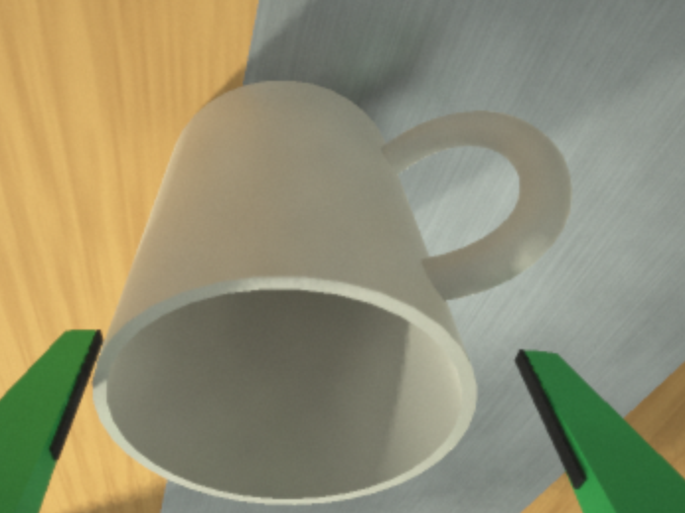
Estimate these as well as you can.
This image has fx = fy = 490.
> How much distance separates the camera from pixel (168, 492)?
(A) 32.9 centimeters (B) 16.2 centimeters (C) 8.0 centimeters
A
> Is pixel (672, 267) located more distant from the camera compared to the mug at pixel (306, 356)?
(A) No (B) Yes
B
> How far does pixel (8, 196) lie from the point of view of this shot?
(A) 80.0 centimeters (B) 37.0 centimeters (C) 17.1 centimeters
C
> checking depth order, pixel (293, 366) or pixel (301, 133) nearer the camera?
(A) pixel (293, 366) (B) pixel (301, 133)
B
> Estimate the camera's range to pixel (259, 103).
(A) 27.3 centimeters (B) 14.2 centimeters
B
> how far away is pixel (241, 113) from the camera in this shot
(A) 13.8 centimeters (B) 9.2 centimeters
A
